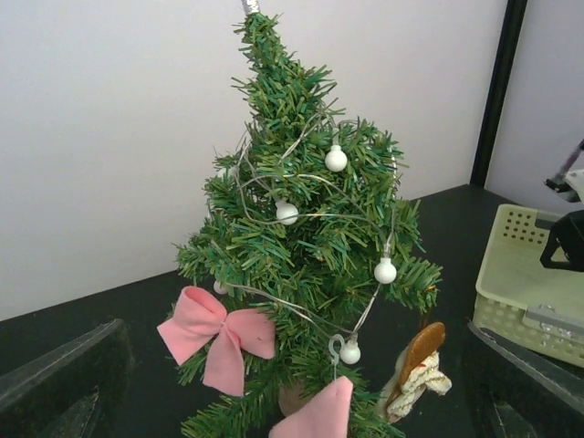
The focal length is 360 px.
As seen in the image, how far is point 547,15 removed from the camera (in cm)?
75.2

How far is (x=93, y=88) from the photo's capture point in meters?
0.539

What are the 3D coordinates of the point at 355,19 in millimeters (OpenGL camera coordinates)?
(116, 375, -660)

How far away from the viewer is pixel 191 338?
330 mm

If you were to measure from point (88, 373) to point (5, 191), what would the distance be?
630 millimetres

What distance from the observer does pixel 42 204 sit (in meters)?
0.582

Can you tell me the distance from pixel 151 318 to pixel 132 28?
1.500 feet

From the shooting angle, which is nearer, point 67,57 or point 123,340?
point 123,340

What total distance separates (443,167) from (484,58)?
0.881 ft

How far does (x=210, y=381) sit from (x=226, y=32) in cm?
52.3

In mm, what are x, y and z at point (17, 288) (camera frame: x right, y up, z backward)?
(-487, -119, -624)

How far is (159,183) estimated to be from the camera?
0.647 metres

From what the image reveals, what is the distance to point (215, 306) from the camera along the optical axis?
1.019 feet

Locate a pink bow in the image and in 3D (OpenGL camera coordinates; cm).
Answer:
(224, 357), at (-6.0, -12.0, -31.4)

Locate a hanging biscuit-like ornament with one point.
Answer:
(419, 364)

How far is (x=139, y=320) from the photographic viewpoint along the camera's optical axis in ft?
1.974

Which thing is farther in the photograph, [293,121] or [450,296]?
[450,296]

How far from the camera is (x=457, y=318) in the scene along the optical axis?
558 mm

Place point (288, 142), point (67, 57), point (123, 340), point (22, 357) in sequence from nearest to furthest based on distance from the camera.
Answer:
1. point (123, 340)
2. point (288, 142)
3. point (67, 57)
4. point (22, 357)
